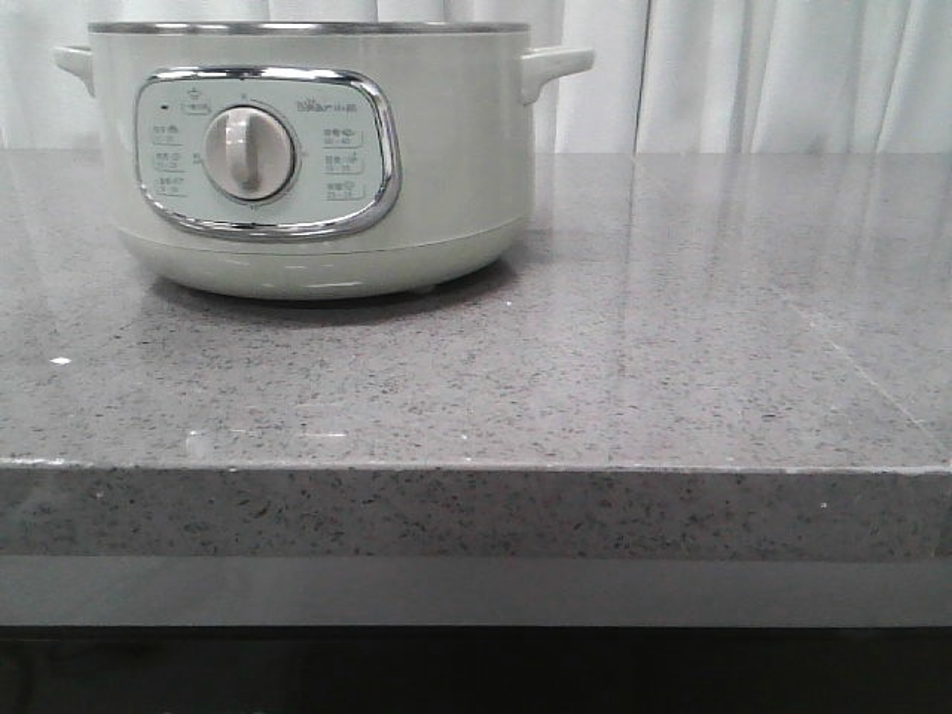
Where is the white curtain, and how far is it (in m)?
(664, 78), 0.800 m
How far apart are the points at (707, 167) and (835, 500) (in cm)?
66.8
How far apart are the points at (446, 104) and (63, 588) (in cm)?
26.5
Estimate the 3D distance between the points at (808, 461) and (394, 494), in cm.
14.3
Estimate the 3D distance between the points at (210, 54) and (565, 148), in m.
0.571
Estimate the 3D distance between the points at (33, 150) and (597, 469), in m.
0.860
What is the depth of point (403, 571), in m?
0.293
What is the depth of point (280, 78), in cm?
31.2
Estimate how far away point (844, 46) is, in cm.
80.1
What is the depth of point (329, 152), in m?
0.320
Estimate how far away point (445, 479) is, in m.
0.253
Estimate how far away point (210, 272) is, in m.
0.352
